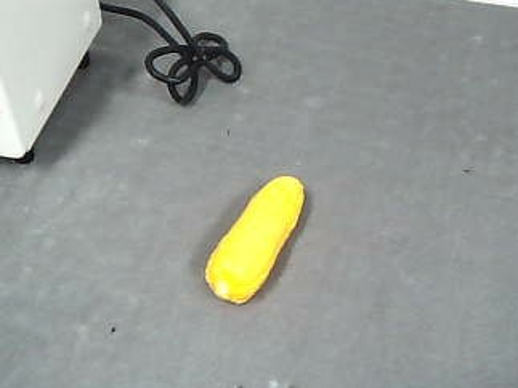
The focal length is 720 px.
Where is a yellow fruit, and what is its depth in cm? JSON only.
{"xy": [255, 238], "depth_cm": 54.8}
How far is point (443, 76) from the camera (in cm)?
74.3
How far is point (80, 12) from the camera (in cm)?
66.0
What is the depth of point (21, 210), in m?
0.608
